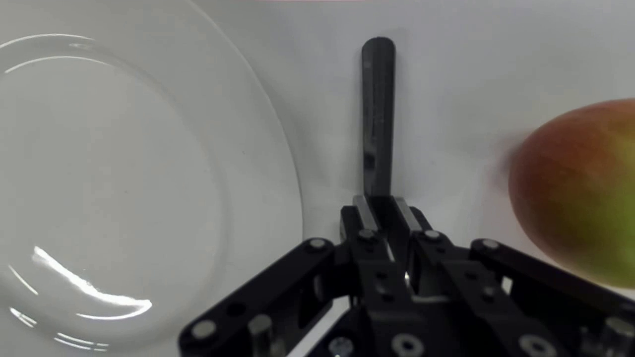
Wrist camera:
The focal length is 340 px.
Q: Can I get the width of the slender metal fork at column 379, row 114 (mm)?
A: 15 mm
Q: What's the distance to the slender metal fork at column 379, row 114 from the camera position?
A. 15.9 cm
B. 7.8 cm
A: A
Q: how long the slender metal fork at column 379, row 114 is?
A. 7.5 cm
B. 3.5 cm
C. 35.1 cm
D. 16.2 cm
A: A
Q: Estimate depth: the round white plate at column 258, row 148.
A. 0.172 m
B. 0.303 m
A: A
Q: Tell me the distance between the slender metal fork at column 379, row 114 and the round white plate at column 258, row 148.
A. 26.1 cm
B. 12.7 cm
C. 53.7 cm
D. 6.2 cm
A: D
